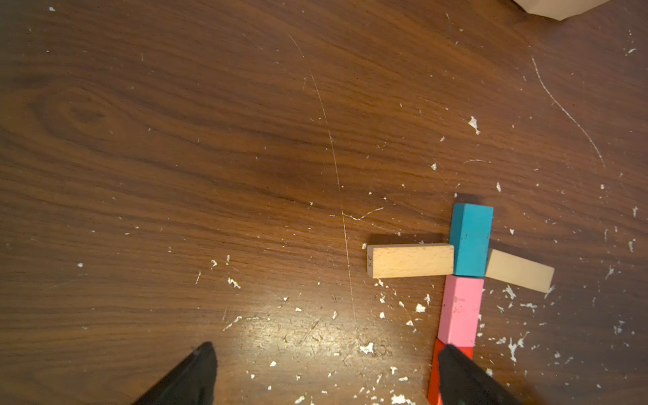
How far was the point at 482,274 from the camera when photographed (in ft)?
0.68

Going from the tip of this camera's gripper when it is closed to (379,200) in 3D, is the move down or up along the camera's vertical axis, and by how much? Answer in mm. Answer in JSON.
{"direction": "up", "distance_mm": 62}

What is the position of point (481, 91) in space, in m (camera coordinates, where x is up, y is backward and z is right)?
(0.106, -0.209, 0.145)

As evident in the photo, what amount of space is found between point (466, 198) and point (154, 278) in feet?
0.89

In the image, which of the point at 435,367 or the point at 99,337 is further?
the point at 435,367

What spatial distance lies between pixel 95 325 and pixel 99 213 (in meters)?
0.08

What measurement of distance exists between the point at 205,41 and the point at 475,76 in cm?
22.8

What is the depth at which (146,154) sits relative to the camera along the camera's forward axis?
16.4cm

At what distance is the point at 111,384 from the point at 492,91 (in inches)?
15.42

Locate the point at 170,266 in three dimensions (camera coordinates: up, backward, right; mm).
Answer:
(-36, -172, -116)

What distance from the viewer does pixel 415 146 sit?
201 mm

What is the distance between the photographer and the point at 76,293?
16.2 cm

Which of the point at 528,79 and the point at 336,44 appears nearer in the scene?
the point at 336,44

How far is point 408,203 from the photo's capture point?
0.670 ft

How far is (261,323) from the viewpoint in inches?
7.40

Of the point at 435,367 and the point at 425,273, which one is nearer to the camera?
the point at 425,273

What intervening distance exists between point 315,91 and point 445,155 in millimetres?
127

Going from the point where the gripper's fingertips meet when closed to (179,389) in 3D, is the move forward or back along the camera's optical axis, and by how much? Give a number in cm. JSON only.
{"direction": "back", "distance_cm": 2.6}

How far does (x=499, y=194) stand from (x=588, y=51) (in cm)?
16.4

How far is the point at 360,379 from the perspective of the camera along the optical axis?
0.21 m

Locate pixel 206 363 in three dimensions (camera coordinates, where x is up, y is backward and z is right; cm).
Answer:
(-5.1, -8.4, -4.4)

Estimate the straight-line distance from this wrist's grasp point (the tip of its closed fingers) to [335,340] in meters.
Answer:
0.12

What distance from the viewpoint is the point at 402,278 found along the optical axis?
0.21m

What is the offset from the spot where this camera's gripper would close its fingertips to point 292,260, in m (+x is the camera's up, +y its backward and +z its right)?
(0.015, -0.094, -0.026)

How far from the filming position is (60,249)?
0.16m
